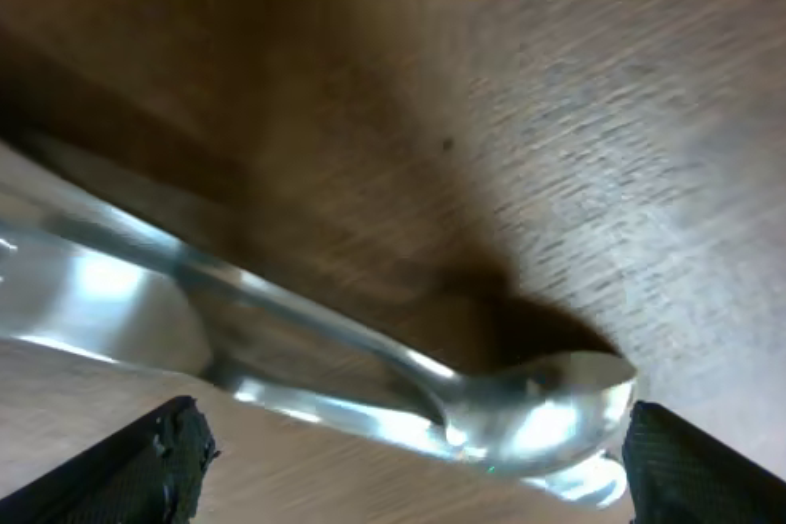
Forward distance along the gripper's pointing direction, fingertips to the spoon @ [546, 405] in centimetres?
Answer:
1.6 centimeters
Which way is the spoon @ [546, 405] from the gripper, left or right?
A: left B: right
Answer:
B: right
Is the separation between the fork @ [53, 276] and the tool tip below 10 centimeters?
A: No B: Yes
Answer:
B: Yes
